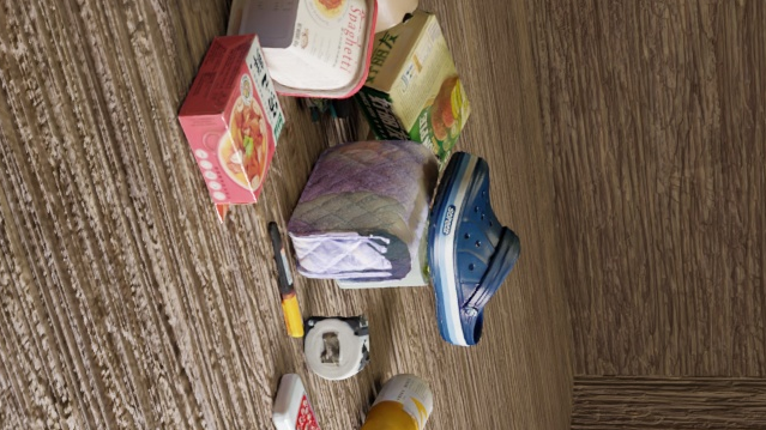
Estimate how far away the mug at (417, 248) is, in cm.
130.3
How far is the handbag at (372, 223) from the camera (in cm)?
117.8
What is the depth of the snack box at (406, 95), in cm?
129.0
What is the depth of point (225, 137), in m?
0.94
